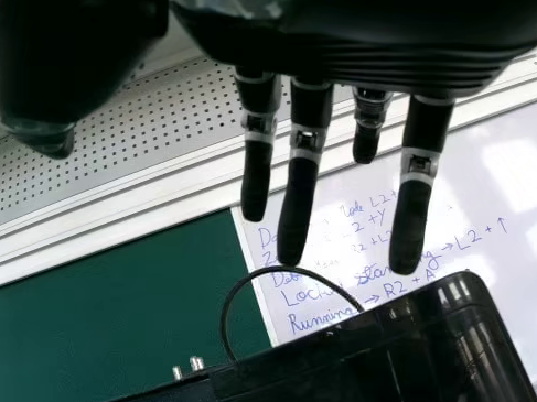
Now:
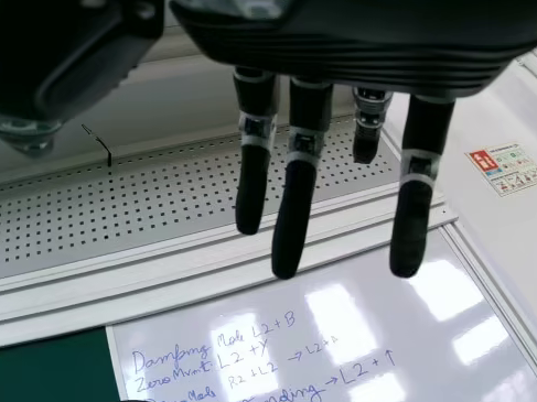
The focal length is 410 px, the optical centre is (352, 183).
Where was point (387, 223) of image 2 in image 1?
[495, 94]
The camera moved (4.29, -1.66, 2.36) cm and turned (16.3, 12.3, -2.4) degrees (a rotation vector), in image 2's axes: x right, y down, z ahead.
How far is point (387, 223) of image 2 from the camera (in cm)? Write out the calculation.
In image 1: (495, 94)
Lens distortion: too large to triangulate
Depth by eye: about 87.3 cm
